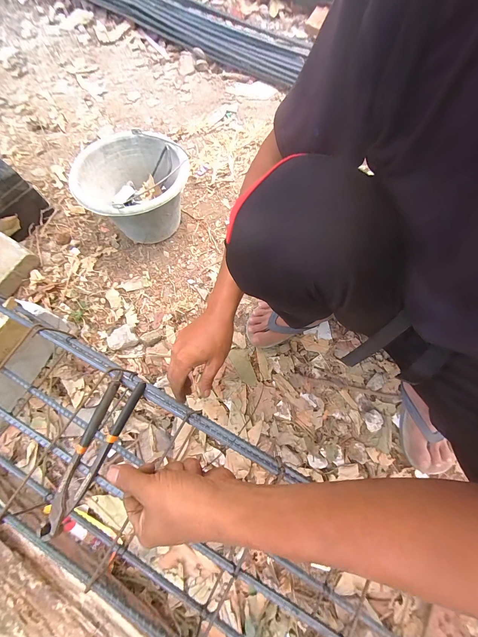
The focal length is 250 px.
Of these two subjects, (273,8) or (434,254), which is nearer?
(434,254)

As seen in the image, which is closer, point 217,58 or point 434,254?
point 434,254

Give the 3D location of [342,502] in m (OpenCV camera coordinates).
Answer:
(0.086, 0.153, 0.210)

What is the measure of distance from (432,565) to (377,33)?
353 mm

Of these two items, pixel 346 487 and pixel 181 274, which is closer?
pixel 346 487

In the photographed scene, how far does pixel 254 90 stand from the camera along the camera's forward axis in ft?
2.828

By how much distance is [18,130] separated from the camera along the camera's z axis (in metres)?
0.741

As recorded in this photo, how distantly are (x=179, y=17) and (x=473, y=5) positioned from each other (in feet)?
3.560

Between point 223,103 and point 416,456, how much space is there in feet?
3.641

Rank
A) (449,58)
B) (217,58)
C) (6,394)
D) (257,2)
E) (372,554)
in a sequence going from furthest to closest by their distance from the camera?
(257,2) → (217,58) → (6,394) → (372,554) → (449,58)

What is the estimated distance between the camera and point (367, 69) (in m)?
0.185

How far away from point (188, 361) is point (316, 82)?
0.337 meters

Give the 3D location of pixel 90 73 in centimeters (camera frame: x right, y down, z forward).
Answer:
(-47.5, -78.3, 81.0)

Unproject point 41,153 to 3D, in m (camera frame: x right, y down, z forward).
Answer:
(-0.568, -0.475, 0.729)

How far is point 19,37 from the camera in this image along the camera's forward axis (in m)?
0.821

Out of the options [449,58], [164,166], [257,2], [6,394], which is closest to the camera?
[449,58]

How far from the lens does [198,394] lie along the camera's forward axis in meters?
0.553

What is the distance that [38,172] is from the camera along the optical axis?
716mm

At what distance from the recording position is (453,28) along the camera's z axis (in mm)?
144

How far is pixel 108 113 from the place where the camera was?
78.7cm

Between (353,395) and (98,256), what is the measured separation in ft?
2.300

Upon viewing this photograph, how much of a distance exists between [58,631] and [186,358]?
0.458 meters

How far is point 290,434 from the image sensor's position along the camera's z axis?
0.535 meters
